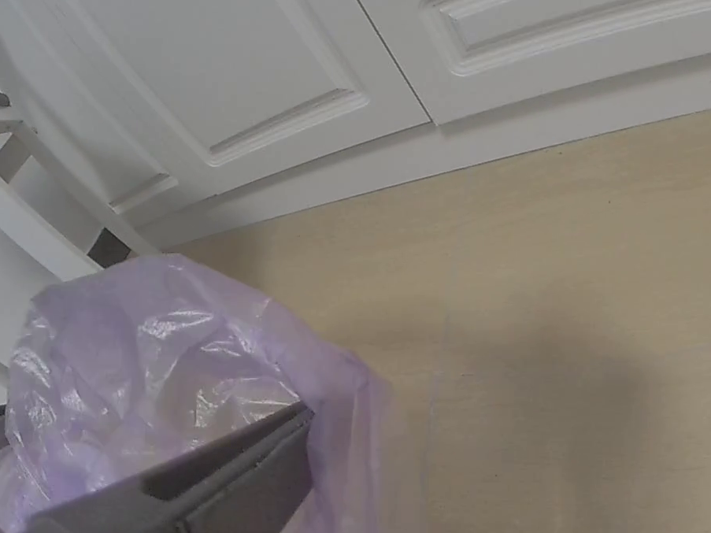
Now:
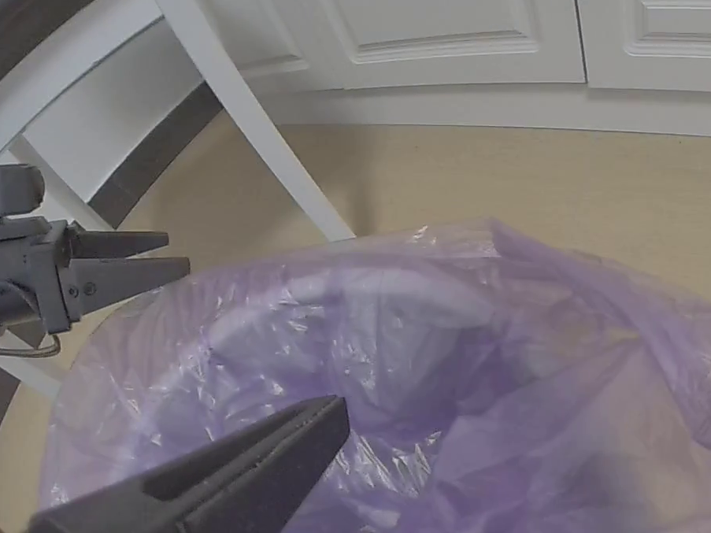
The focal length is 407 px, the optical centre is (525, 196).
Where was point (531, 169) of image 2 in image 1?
[406, 231]
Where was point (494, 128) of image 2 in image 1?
[368, 195]
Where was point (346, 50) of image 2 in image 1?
[201, 157]
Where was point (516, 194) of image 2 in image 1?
[393, 264]
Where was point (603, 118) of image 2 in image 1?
[469, 152]
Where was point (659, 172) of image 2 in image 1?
[540, 196]
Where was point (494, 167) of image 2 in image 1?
[371, 238]
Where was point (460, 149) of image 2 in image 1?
[338, 227]
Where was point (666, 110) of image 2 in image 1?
[531, 123]
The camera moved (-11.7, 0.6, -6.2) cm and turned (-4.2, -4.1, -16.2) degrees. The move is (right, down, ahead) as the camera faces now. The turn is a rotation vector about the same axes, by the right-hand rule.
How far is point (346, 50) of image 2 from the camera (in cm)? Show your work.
Match in image 1: (201, 157)
Lens distortion: too large to triangulate
Depth by eye ≈ 56.5 cm
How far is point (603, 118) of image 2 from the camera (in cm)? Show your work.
Match in image 1: (469, 152)
Lens distortion: small
Without the rotation = (469, 152) rotated by (4.2, 4.1, 16.2) degrees = (516, 112)
Parallax in x = 516 - 603 = -87 px
Pixels from centre = 516 - 525 = -9 px
Depth = (focal length * move right - pixels from centre * move ahead) / parallax = (407 * (-11.7) - (-9) * (-6.2)) / (-87) = (-4761.9 - 55.8) / (-87) = -4817.7 / (-87) = 55.4 cm
